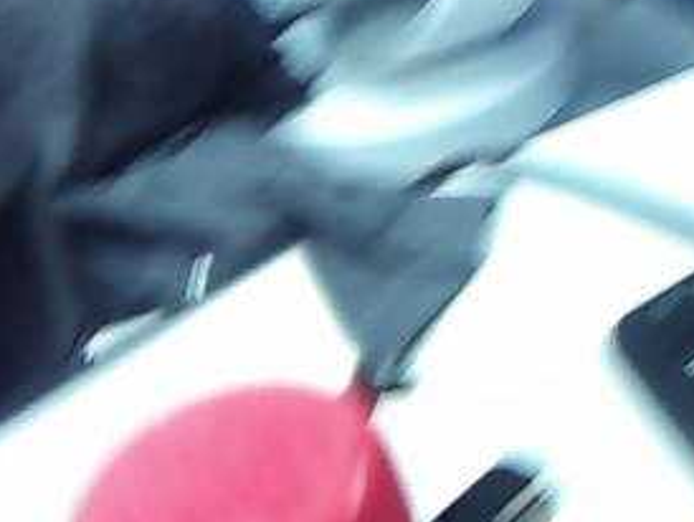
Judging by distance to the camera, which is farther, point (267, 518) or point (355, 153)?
point (355, 153)

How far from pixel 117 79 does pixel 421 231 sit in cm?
15.8

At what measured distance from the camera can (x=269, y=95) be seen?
1.990ft

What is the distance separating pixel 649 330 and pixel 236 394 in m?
0.299

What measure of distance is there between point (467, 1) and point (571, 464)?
0.261 m

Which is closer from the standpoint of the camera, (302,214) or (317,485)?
(317,485)

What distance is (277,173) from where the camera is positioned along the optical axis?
50.9 centimetres

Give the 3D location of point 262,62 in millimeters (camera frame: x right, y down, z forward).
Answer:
(-43, -102, 602)

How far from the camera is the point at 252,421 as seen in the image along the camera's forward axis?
119mm

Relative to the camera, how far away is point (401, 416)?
0.424 metres

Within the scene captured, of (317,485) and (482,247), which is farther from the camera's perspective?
(482,247)

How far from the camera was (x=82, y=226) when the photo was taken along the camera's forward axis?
1.676 feet

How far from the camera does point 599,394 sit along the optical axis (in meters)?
0.404

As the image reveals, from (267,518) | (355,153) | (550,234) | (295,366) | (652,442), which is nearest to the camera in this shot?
(267,518)

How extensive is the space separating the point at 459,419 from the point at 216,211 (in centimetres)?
14.8

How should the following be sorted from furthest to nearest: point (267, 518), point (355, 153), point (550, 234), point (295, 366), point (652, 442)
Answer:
point (355, 153)
point (550, 234)
point (652, 442)
point (295, 366)
point (267, 518)

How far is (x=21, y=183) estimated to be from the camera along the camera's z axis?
25.1 cm

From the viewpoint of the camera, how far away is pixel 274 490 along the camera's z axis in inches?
4.37

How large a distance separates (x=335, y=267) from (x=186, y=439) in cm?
36.9

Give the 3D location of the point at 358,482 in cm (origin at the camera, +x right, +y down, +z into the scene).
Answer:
(0.1, 2.1, 11.0)

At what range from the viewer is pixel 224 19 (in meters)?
0.571

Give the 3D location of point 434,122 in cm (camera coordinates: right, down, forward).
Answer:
(4.4, -7.0, 57.7)

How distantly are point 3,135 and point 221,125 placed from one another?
0.324m
